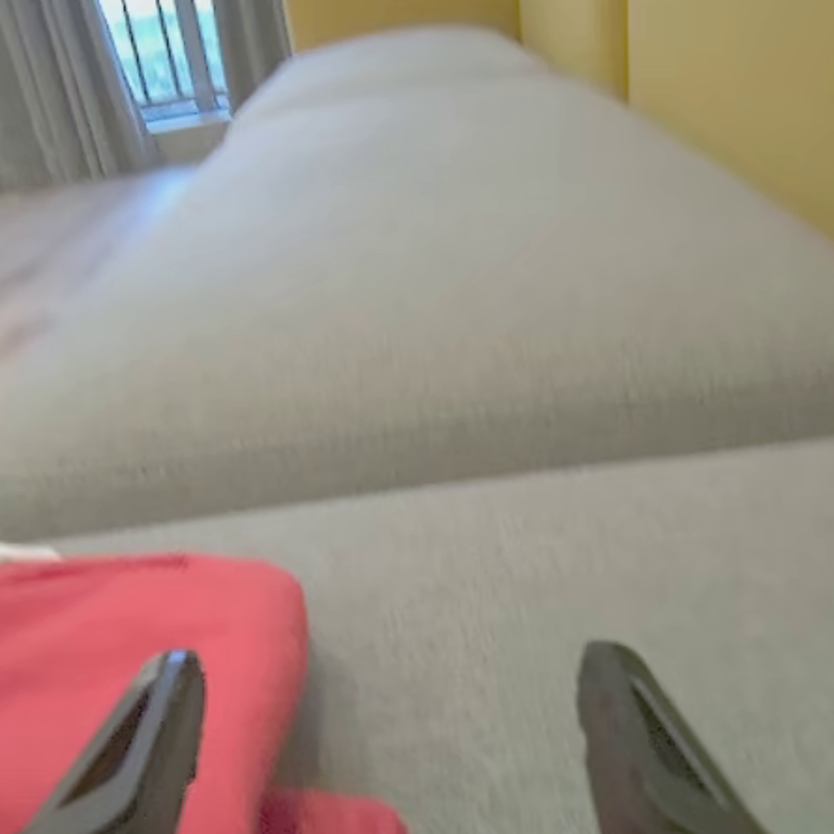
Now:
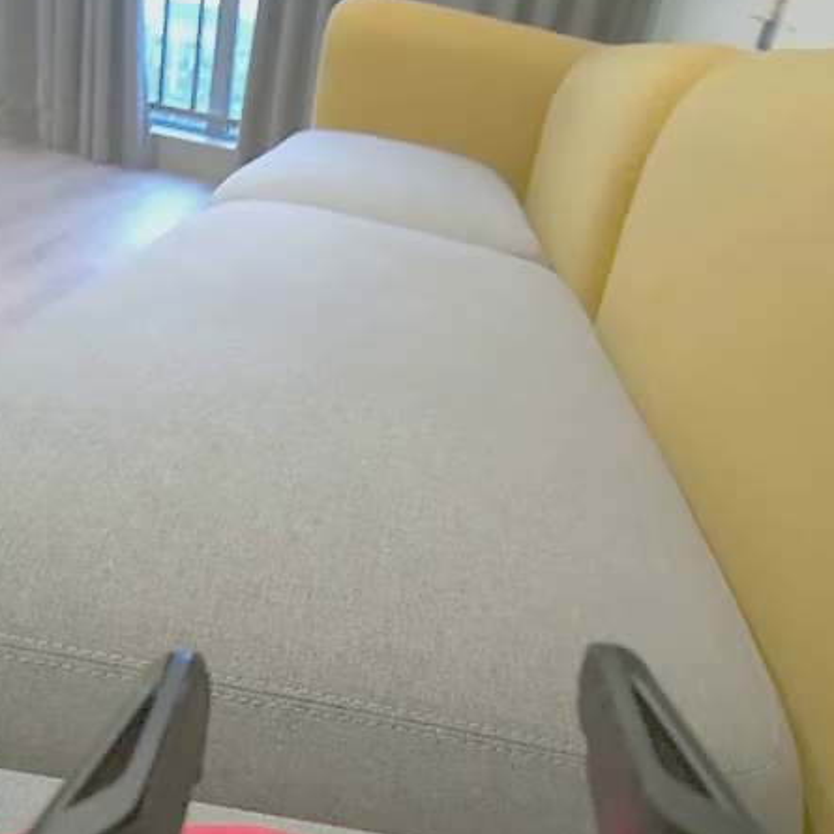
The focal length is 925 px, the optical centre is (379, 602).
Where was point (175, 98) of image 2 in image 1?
[160, 90]
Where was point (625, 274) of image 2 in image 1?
[642, 49]
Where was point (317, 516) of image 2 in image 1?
[420, 289]
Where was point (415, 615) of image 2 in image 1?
[535, 328]
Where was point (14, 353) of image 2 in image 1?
[111, 277]
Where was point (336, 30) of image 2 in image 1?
out of view
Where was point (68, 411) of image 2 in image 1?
[175, 291]
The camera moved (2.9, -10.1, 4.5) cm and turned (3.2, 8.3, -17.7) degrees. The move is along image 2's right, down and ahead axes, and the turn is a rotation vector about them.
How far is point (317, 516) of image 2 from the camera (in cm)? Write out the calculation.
Same point in image 1: (420, 289)
Lens distortion: small
Without the rotation = (420, 289) rotated by (-3.2, -8.3, 17.7) degrees = (372, 352)
Disparity in y = 352 - 516 = -164 px
Pixels from centre = 352 - 602 = -250 px
Depth = (focal length · move down - pixels from centre · move ahead) / disparity = (925 · (-10.1) - (-250) · 4.5) / (-164) = (-9342.5 - (-1125)) / (-164) = -8217.5 / (-164) = 50.1 cm
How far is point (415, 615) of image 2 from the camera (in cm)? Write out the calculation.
Same point in image 1: (535, 328)
Lens distortion: small
Without the rotation = (535, 328) rotated by (-3.2, -8.3, 17.7) degrees = (466, 425)
Disparity in y = 425 - 615 = -190 px
Pixels from centre = 425 - 602 = -177 px
Depth = (focal length · move down - pixels from centre · move ahead) / disparity = (925 · (-10.1) - (-177) · 4.5) / (-190) = (-9342.5 - (-796.5)) / (-190) = -8546 / (-190) = 45.0 cm
